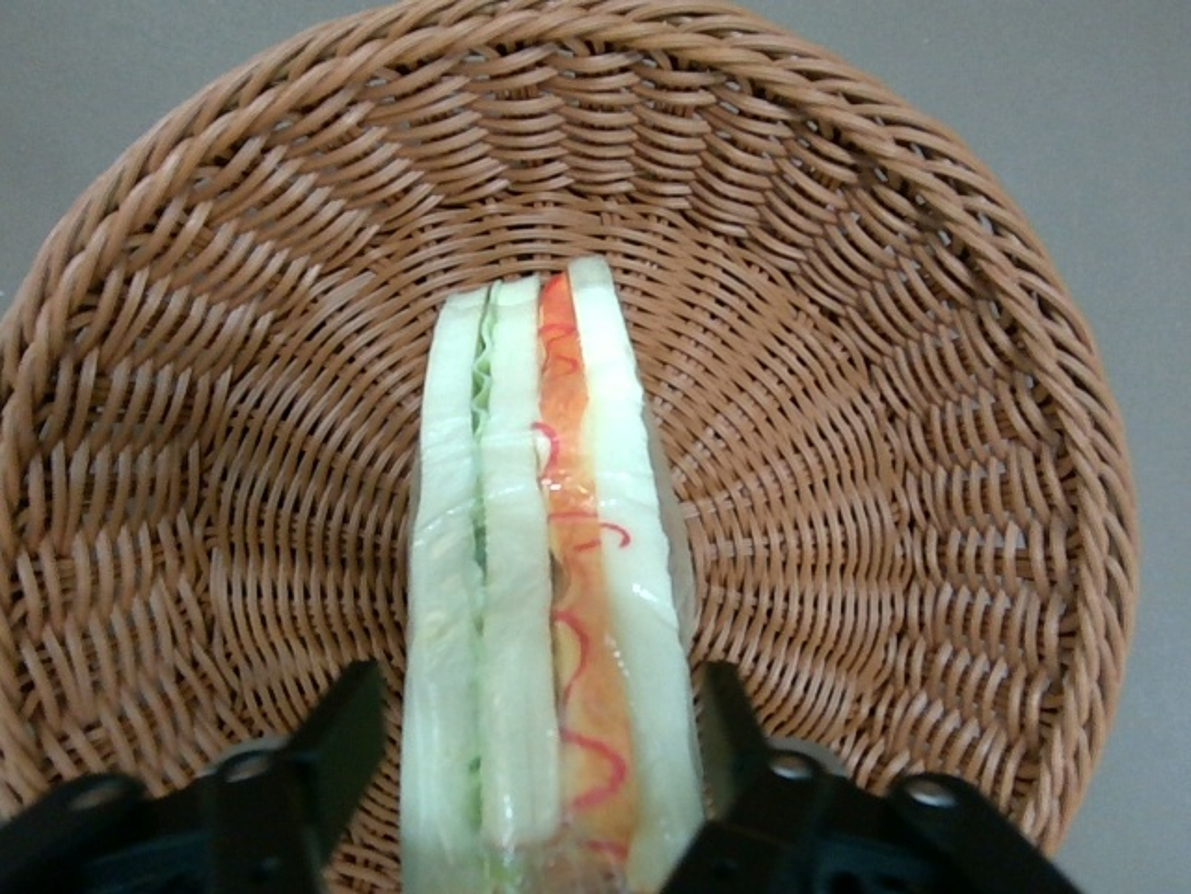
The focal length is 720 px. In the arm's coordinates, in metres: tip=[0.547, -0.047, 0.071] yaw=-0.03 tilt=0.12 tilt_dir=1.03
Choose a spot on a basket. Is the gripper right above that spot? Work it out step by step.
Basket: pixel (886, 410)
Going straight down, the gripper lands at: (547, 687)
Gap right in the image ≈ 0.104 m
Gap up in the image ≈ 0.062 m
Image right, in the arm's axes = (cos(yaw), sin(yaw)) = (cos(-0.03), sin(-0.03)) = (1.000, -0.030)
Image up, in the arm's axes = (-sin(yaw), cos(yaw)) = (0.030, 1.000)
Move = gap right × image right + gap up × image up = 0.104 × (1.000, -0.030) + 0.062 × (0.030, 1.000) = (0.106, 0.059) m
New position = tip + move = (0.547, -0.047) + (0.106, 0.059) = (0.653, 0.012) m
Distance to move = √(0.106² + 0.059²) = 0.121 m
Lined up (within 0.02 m)? 0.121 ≥ 0.02, so no
